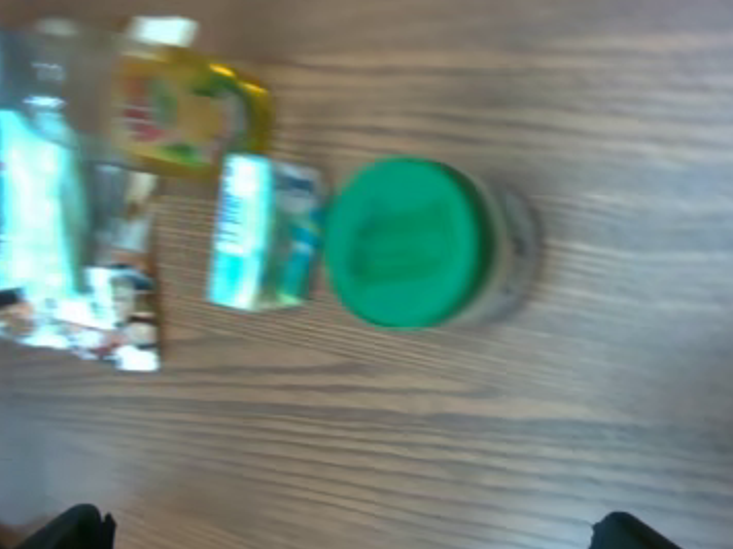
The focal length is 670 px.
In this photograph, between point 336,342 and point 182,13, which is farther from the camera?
point 182,13

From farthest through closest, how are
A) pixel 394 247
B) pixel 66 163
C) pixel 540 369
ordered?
pixel 66 163 > pixel 540 369 > pixel 394 247

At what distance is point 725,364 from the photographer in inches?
10.63

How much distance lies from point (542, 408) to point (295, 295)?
0.14m

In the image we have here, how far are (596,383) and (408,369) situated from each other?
0.306 ft

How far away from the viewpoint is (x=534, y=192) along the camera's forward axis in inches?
12.17

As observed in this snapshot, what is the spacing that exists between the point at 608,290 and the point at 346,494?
0.18 m

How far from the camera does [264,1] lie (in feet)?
1.26

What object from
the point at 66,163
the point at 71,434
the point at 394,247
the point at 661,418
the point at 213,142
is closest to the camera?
the point at 394,247

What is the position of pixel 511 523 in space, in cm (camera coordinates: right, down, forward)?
(7.0, 12.0, 31.5)

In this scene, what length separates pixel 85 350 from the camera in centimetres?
44.1

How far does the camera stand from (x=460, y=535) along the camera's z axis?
1.080ft

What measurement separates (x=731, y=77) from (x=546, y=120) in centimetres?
7.5

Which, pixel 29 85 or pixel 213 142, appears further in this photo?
pixel 213 142

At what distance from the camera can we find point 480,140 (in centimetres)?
32.2

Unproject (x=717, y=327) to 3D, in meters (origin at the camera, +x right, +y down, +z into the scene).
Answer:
(0.144, 0.022, 0.272)

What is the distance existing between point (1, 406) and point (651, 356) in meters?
0.48

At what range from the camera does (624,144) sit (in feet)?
0.95

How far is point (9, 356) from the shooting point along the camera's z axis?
0.51 meters

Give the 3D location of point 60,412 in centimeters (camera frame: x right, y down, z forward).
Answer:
(-22.4, 10.1, 48.4)

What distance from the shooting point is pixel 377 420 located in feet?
1.16

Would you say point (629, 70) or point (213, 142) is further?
point (213, 142)

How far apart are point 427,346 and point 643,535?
0.842ft
